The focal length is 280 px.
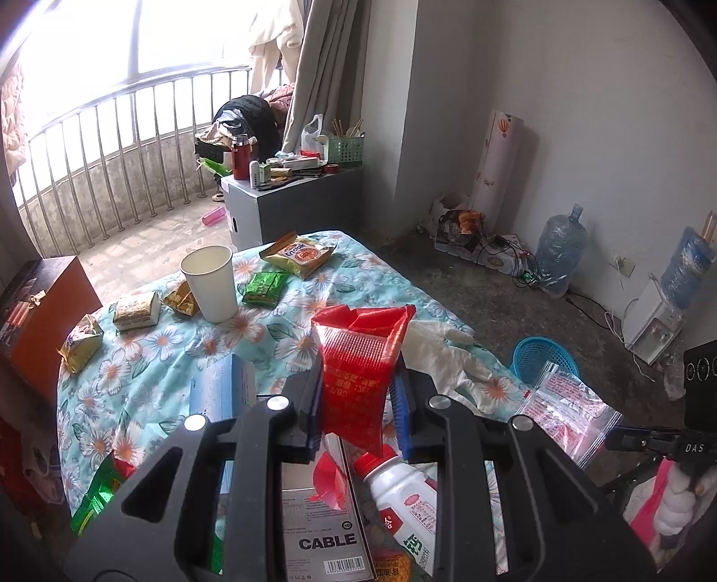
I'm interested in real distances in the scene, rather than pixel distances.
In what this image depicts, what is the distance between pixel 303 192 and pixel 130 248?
1.29 metres

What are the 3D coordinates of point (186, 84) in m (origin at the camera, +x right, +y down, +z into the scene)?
(-1.261, -1.453, 1.278)

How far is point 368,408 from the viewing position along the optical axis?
9.5 centimetres

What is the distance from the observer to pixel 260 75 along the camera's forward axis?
1.53 metres

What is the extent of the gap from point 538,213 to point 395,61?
1.13m

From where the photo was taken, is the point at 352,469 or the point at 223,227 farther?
the point at 223,227

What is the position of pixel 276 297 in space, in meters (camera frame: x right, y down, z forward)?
(-0.118, 0.017, 0.373)

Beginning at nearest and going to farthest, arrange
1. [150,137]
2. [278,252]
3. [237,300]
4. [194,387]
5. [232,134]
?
[194,387] → [237,300] → [278,252] → [232,134] → [150,137]

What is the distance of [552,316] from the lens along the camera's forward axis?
1118 millimetres

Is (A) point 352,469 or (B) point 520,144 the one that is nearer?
(A) point 352,469

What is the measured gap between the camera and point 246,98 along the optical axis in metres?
1.22

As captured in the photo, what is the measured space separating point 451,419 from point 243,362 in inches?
8.57

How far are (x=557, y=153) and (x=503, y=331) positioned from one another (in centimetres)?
103.4

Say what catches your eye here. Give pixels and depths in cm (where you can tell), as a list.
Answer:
- floral-covered table (157, 358): 26.4 cm
- white paper cup (209, 282): 29.2 cm
- red snack wrapper (359, 358): 10.0 cm
- white bottle (403, 497): 16.6 cm
- yellow snack bag (298, 253): 44.2 cm
- cable box (323, 515)

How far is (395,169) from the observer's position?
4.068 ft

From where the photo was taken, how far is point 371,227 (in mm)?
1510

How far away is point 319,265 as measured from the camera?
438 millimetres

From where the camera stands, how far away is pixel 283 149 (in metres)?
1.20
